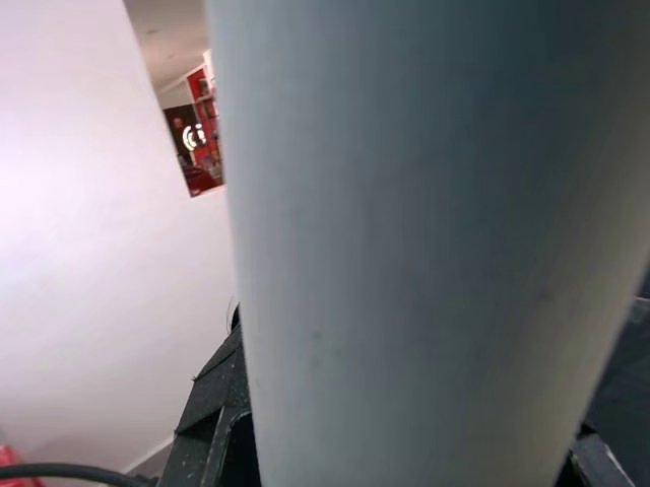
Comparing how far point (253, 84) and point (202, 370) are from the camera, the nearer is point (253, 84).
The estimated depth of point (239, 457) from the camera is 63 mm.
The distance between the lens and point (631, 218) is 46 mm.
The z-distance from the camera to point (567, 309) is 49 mm.
